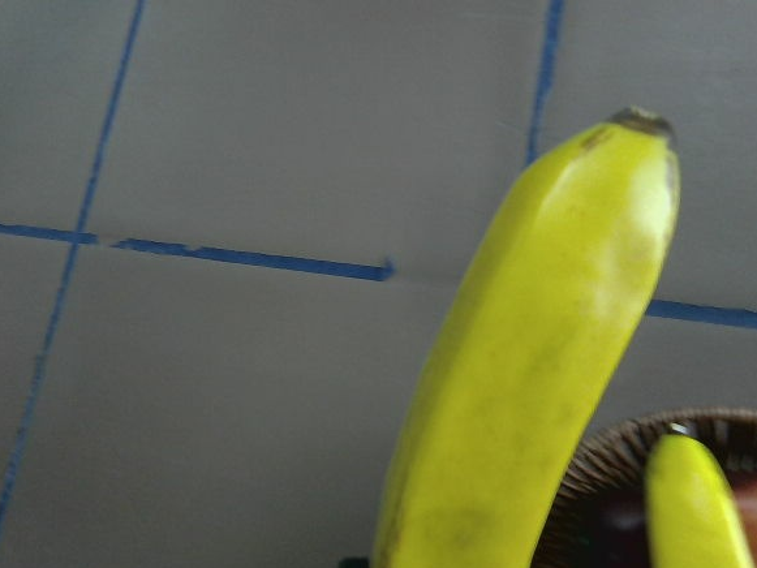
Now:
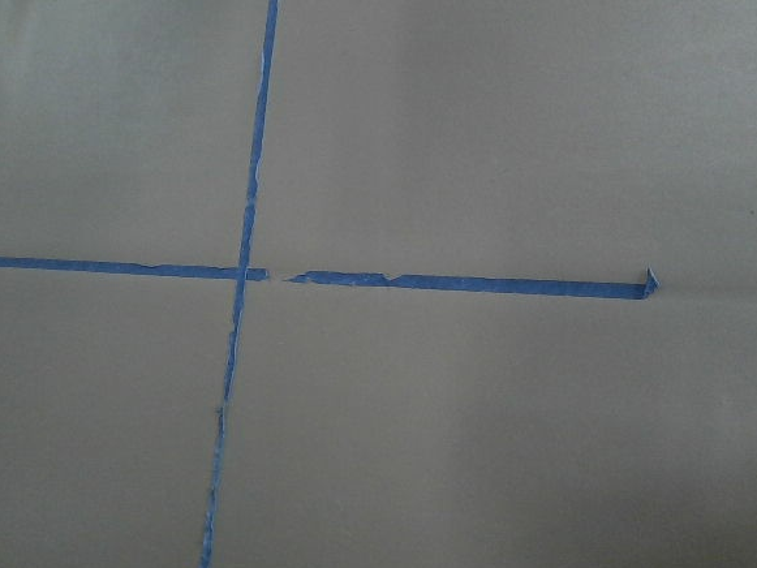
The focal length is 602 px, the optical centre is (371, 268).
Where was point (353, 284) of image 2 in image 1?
[162, 253]
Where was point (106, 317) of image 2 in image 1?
out of view
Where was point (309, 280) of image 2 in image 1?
[128, 247]
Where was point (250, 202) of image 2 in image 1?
[94, 175]
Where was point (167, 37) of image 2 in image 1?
[54, 24]
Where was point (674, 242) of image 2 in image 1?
[412, 233]
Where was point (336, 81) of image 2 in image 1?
[178, 73]
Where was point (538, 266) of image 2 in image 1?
[307, 246]
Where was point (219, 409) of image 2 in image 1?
[38, 357]
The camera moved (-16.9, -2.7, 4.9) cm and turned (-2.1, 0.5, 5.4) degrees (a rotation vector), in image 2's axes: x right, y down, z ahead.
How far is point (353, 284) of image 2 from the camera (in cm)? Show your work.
Same point in image 1: (162, 253)
Lens distortion: small
With the camera's turn undone = (162, 253) rotated by (2.1, -0.5, -5.4) degrees = (154, 251)
Shift in x = 154 - 353 = -199 px
Pixels from centre = 154 - 371 = -217 px
Depth = (focal length · move right - pixels from centre · move ahead) / shift = (602 · (-16.9) - (-217) · 4.9) / (-199) = (-10173.8 - (-1063.3)) / (-199) = -9110.5 / (-199) = 45.8 cm
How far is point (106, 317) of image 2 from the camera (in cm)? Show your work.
Same point in image 1: out of view, so can't triangulate
Depth by eye ≈ 54.3 cm
